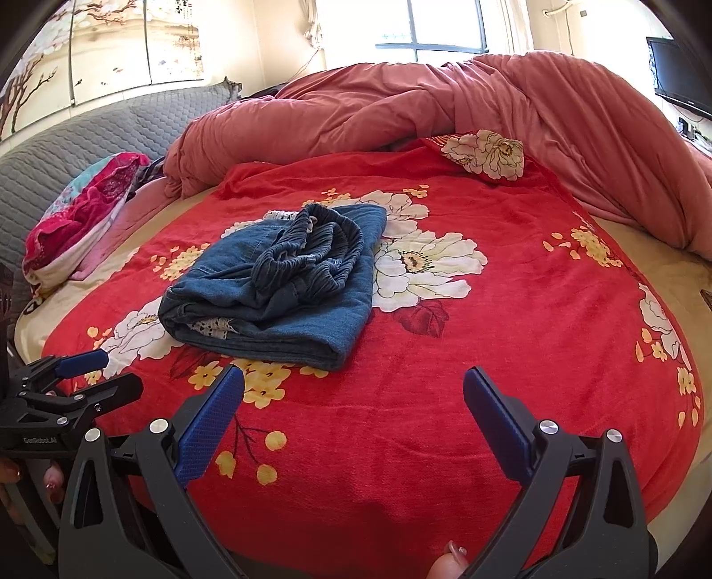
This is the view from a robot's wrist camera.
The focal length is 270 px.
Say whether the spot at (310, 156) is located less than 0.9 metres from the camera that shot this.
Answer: yes
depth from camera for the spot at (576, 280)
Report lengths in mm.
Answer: 202 millimetres
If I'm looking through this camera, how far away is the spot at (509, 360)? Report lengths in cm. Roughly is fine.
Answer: 15 centimetres
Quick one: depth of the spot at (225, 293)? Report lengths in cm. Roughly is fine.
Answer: 18 centimetres
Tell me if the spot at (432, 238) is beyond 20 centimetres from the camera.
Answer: yes
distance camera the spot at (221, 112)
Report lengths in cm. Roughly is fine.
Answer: 64 centimetres
